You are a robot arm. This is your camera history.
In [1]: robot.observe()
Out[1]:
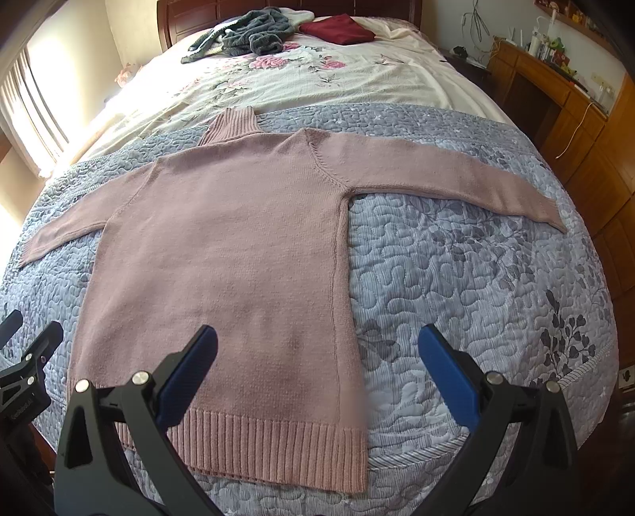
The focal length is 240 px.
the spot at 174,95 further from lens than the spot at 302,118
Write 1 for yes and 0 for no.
1

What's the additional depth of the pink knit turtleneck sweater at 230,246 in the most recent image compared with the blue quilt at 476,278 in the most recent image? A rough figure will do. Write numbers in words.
Two inches

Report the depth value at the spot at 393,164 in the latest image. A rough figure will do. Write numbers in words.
Fourteen inches

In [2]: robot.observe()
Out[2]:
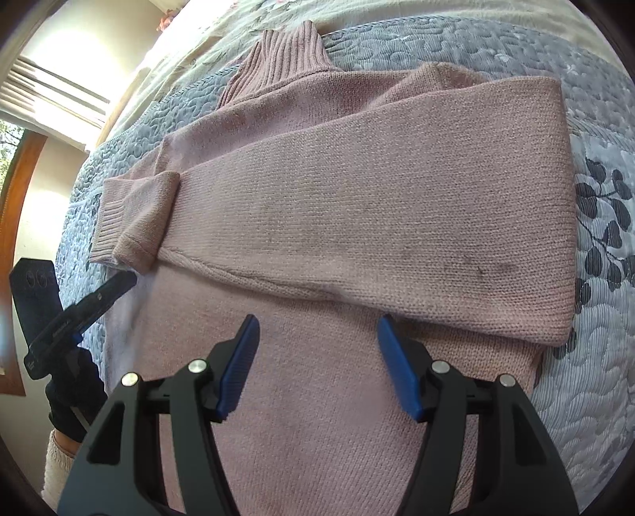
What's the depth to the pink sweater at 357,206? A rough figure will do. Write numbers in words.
Five inches

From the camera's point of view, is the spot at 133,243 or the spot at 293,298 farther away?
The spot at 133,243

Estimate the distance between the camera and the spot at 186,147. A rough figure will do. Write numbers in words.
Ten inches

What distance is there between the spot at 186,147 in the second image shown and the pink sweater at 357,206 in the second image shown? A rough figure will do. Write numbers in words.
Nine inches

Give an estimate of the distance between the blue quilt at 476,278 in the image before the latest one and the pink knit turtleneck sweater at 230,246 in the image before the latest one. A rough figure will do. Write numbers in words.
Thirteen inches

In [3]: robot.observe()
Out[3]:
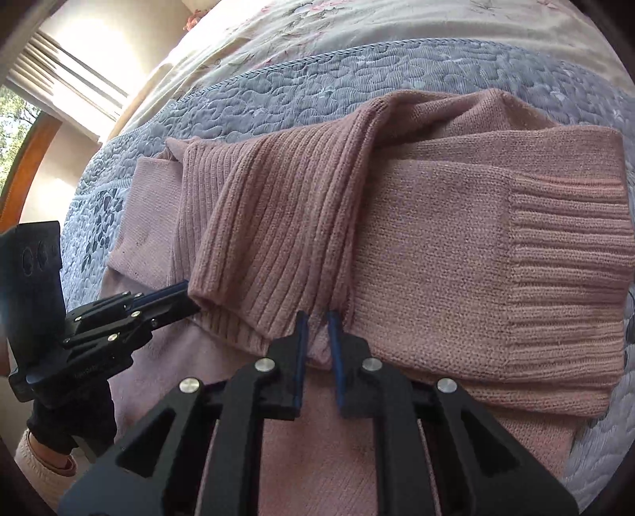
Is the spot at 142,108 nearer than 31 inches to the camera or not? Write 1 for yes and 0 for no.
1

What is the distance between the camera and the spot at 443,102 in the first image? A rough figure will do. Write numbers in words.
Twenty inches

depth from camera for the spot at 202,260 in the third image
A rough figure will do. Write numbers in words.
Five inches

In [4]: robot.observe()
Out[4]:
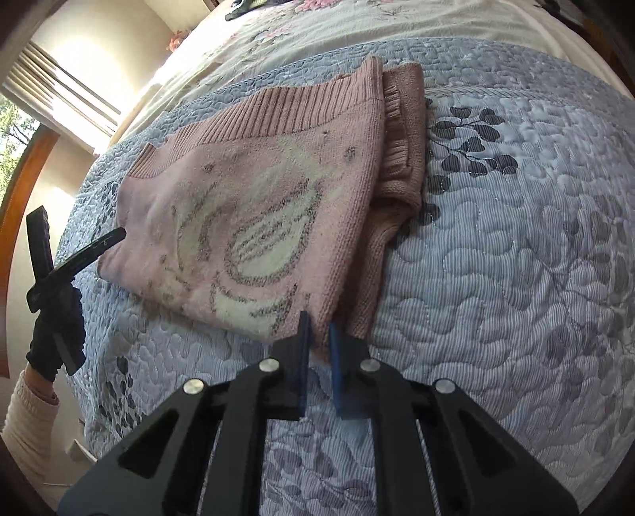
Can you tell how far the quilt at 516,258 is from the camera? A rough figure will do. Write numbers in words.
Four inches

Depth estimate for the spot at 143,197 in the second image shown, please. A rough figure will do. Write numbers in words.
Nine inches

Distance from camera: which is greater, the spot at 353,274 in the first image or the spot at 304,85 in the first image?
The spot at 304,85 in the first image

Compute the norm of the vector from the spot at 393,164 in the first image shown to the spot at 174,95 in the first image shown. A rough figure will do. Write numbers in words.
Thirty-one inches

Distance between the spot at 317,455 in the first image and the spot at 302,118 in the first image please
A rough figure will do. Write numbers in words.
Twenty-three inches

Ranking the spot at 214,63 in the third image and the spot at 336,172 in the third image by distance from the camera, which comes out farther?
The spot at 214,63 in the third image

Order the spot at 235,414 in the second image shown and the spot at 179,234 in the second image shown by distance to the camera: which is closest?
The spot at 235,414 in the second image shown

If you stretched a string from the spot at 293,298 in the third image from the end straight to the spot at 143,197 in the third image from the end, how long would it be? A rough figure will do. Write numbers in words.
Ten inches

